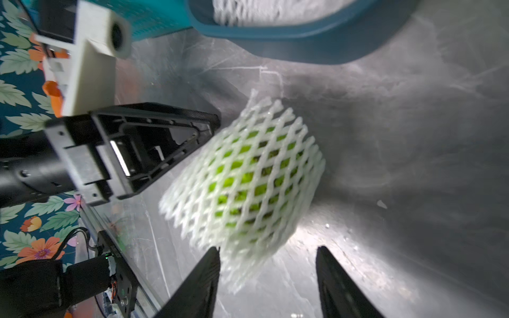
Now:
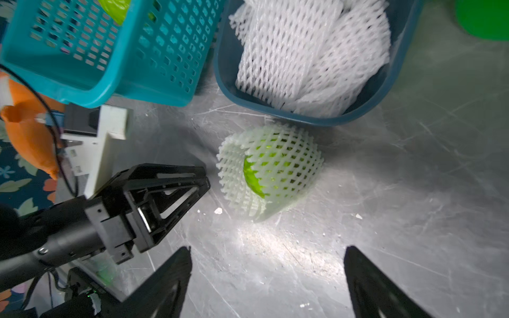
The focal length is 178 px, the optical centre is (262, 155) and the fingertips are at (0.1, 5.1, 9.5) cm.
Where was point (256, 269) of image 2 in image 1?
[244, 261]
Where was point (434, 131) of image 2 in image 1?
out of view
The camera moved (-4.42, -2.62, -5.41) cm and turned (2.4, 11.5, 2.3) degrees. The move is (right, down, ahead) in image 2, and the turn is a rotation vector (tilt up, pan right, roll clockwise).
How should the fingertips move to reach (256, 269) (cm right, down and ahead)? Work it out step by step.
Match in image 1: (244, 261)
Lens distortion: small
Without the rotation = (244, 261) rotated by (-2.4, -11.5, -2.3) degrees = (210, 277)
Shift in x = 210 - 256 = -46 px
Pixels from centre = 210 - 262 = -52 px
Depth = (focal length * move right - pixels from centre * move ahead) / shift = (178 * (-4.42) - (-52) * (-5.41)) / (-46) = (-786.76 - 281.32) / (-46) = -1068.08 / (-46) = 23.2 cm
Right of the camera ≈ -0.9 cm
Down from the camera ≈ 13.9 cm
Offset = (right, down, depth) - fingertips = (-0.9, 13.9, 23.2) - (0.1, 5.1, 9.5) = (-1.0, 8.8, 13.7) cm
Would closing now pinch that exact spot? no
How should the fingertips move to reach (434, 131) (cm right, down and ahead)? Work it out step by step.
Match in image 1: out of view, so can't triangulate
Estimated depth ≈ 16.4 cm
Right of the camera ≈ 15.9 cm
Down from the camera ≈ -2.0 cm
Offset = (right, down, depth) - fingertips = (15.9, -2.0, 16.4) - (0.1, 5.1, 9.5) = (15.8, -7.1, 6.9) cm
Would closing now pinch that exact spot? no
